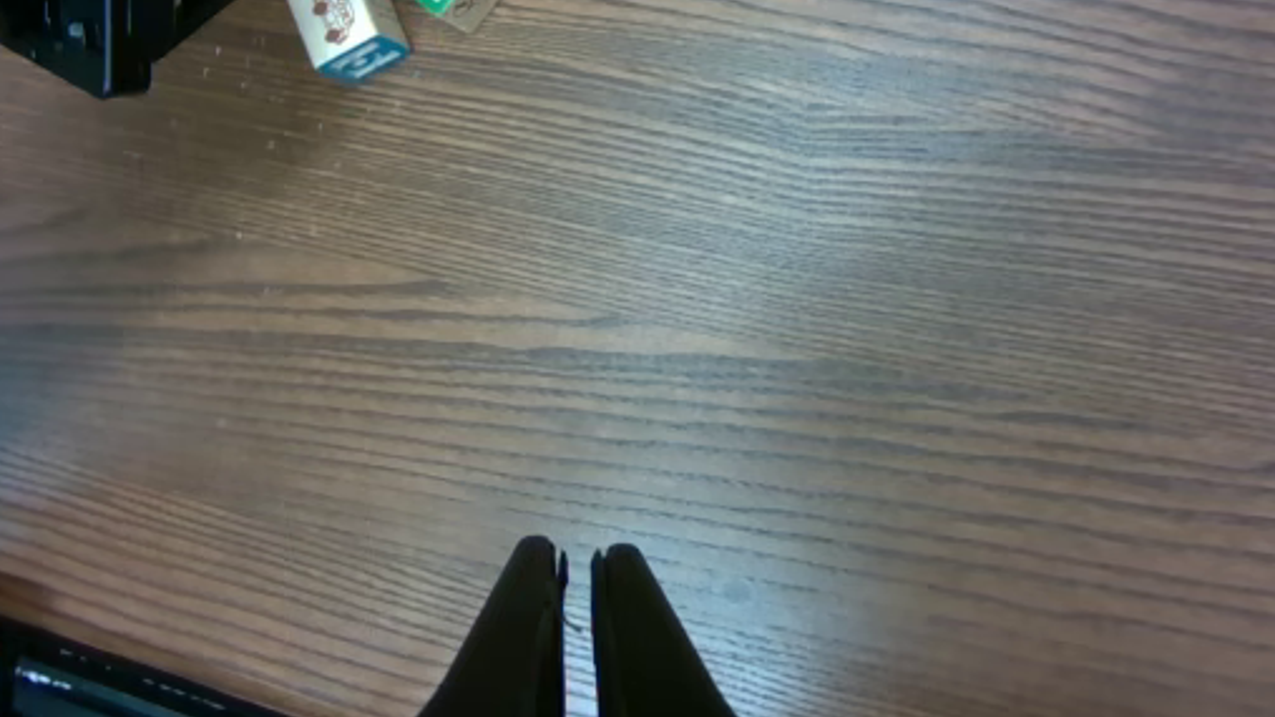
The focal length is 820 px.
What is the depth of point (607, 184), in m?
0.313
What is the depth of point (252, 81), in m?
0.348
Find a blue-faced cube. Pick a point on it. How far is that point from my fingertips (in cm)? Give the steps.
Where the fingertips would meet: at (596, 585), depth ~ 9.5 cm
Blue-faced cube: at (345, 16), depth ~ 30.2 cm
Ahead = object depth - fingertip depth = 30.2 - 9.5 = 20.7 cm
Right of the fingertips ~ -9.4 cm
Down from the fingertips ~ -13.5 cm
Straight-line distance = sqrt(ahead**2 + right**2 + down**2) = sqrt(20.7**2 + (-9.4)**2 + (-13.5)**2) = 26.4 cm
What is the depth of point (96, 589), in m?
0.381
